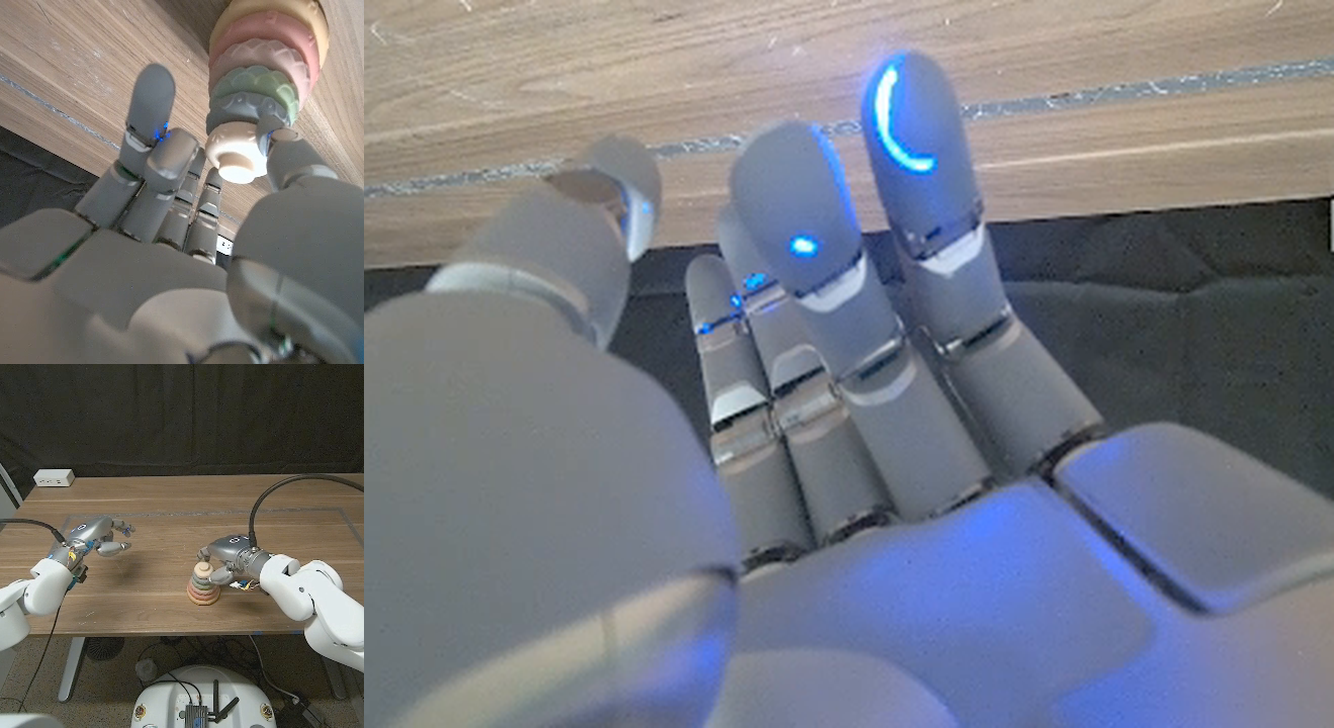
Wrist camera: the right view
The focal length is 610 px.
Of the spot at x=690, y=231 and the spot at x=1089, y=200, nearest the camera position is the spot at x=1089, y=200.
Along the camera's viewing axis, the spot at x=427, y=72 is 32 centimetres out.
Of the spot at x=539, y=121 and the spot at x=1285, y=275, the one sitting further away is the spot at x=1285, y=275.
